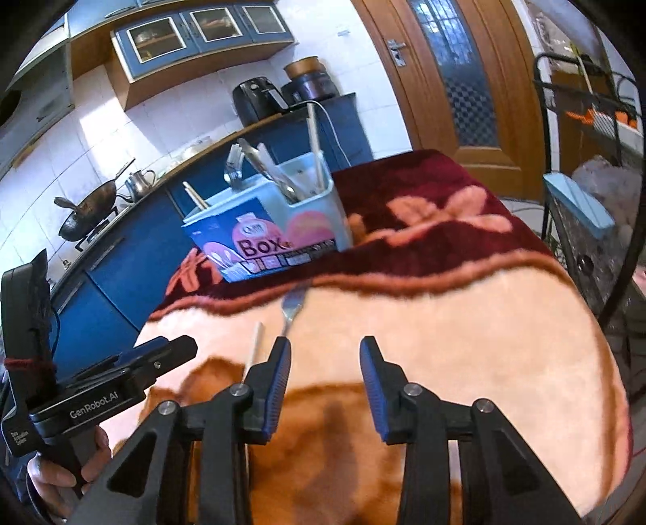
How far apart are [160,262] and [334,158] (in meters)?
1.002

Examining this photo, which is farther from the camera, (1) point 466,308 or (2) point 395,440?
(1) point 466,308

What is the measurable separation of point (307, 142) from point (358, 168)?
2.424 feet

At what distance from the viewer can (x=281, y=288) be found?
0.896 feet

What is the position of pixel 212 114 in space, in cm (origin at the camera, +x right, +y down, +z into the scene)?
(-65.6, -98.0, 111.4)

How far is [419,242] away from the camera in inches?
9.35

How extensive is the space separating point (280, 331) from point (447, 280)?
0.512ft

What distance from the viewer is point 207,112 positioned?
1088 millimetres

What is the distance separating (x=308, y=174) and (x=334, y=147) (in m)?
1.111

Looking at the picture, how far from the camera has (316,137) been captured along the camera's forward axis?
24.9cm

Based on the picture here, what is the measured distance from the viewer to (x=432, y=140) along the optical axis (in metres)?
1.190

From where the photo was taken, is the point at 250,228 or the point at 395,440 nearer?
the point at 395,440

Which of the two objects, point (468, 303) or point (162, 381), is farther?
point (162, 381)

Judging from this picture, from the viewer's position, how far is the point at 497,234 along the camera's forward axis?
20.1 centimetres

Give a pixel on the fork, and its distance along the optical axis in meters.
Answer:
(293, 308), 0.236 meters

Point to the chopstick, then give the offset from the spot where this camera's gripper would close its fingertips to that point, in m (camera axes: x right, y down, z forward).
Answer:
(256, 343), offset (-0.065, 0.023, 0.095)

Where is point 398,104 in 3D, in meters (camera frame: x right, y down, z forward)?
(0.439, -1.033, 1.141)

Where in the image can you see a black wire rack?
(547, 128)

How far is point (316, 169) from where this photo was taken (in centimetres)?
27.3

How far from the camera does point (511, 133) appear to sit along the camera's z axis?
0.849 m
